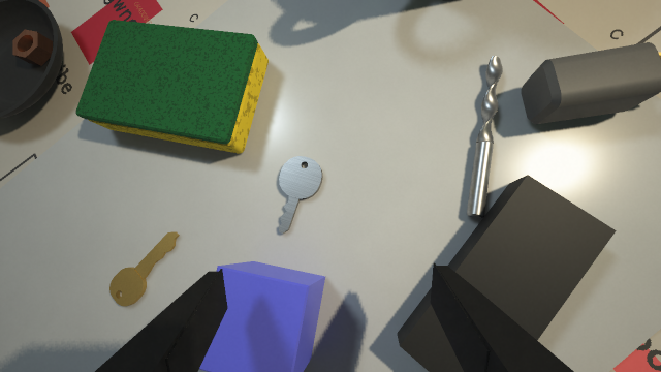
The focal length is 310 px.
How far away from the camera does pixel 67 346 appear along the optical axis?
0.17 m

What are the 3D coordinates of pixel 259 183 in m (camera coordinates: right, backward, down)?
(-0.040, -0.176, -0.001)

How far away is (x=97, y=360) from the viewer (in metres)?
0.17

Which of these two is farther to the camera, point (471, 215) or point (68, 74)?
point (68, 74)

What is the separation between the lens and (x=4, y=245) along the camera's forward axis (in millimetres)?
194

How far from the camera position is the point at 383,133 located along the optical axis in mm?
170

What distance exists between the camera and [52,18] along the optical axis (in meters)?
0.20

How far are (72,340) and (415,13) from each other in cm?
27.2

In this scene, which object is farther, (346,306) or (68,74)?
(68,74)

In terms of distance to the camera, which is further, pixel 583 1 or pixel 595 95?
pixel 583 1

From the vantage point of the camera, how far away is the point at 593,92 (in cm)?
13.1

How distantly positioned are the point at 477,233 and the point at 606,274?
61 mm

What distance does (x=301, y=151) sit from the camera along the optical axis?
17.6 cm

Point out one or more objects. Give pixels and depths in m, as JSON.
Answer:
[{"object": "sponge", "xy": [176, 84], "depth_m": 0.168}, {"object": "plug", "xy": [592, 84], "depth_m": 0.131}, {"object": "block", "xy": [265, 319], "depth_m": 0.122}, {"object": "key", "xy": [297, 185], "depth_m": 0.169}, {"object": "nut", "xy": [37, 50], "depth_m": 0.205}]

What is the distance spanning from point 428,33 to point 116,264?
225mm

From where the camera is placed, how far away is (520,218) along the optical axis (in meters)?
0.13

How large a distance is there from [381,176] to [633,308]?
0.13m

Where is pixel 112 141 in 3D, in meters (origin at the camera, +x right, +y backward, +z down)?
(-0.139, -0.197, -0.029)
